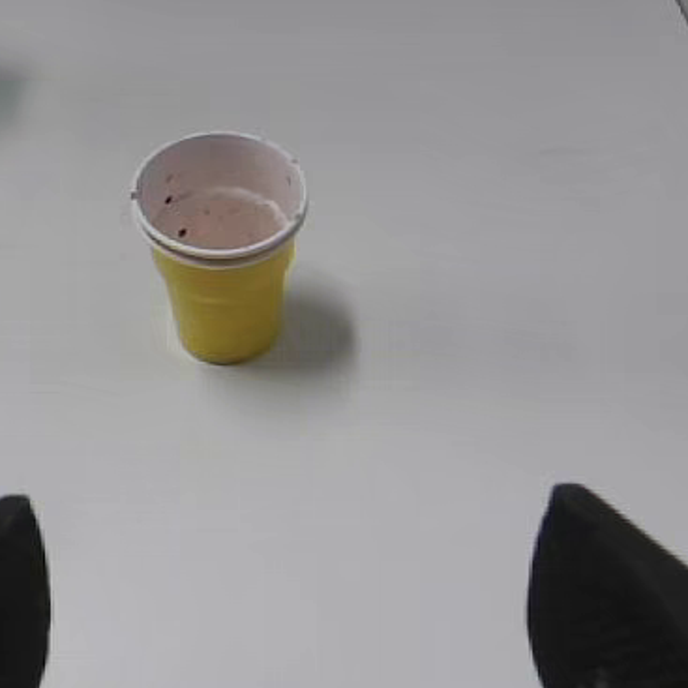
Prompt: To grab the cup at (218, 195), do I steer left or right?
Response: Pretty sure it's left.

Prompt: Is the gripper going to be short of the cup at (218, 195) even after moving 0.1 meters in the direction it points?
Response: yes

